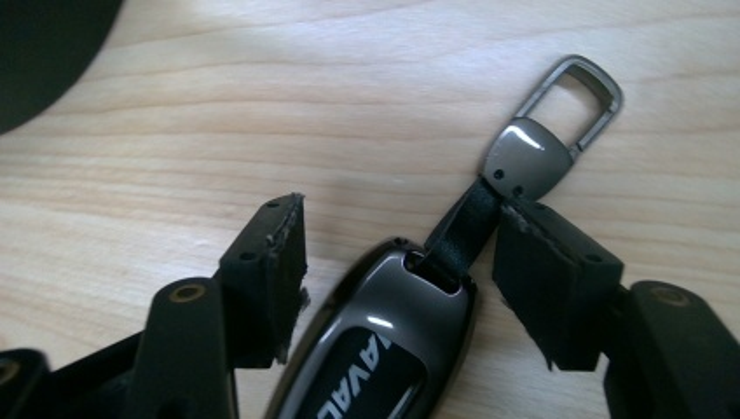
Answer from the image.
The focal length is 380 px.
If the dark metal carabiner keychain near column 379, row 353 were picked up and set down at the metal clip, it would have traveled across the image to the right.
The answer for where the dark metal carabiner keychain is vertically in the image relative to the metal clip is down.
